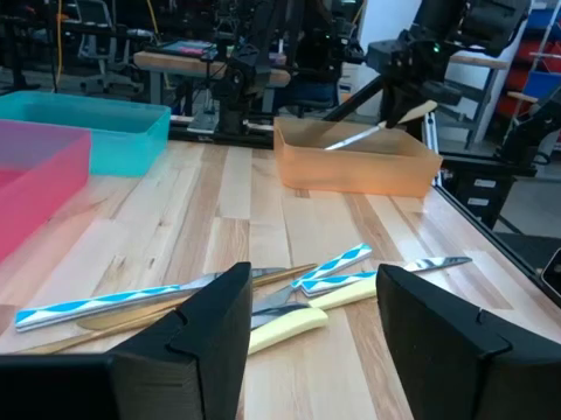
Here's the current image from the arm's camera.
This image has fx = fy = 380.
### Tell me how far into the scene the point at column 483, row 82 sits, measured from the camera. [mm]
3618

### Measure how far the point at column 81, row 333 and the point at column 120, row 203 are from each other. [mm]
216

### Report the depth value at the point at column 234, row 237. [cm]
42.1

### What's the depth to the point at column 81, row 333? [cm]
27.1

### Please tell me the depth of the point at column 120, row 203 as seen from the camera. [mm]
458

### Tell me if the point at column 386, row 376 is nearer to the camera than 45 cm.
Yes.

